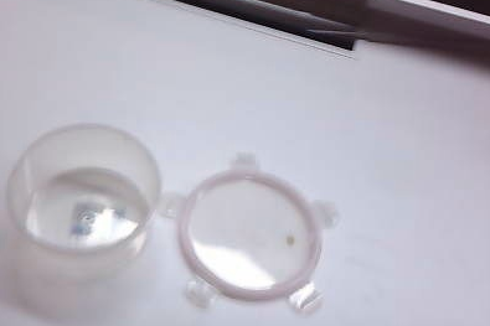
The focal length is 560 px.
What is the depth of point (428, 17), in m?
0.823
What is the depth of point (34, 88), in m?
0.720
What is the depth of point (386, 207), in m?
0.635
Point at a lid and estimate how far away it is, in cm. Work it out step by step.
Position in the image: (248, 229)
Endpoints: (178, 228), (321, 234)
Apparent size = √((321 − 178)² + (234 − 228)²) = 143 px
Real size ≈ 15.3 cm
Distance = focal length × real size / apparent size = 560 × 15.3 / 143 = 59.9 cm
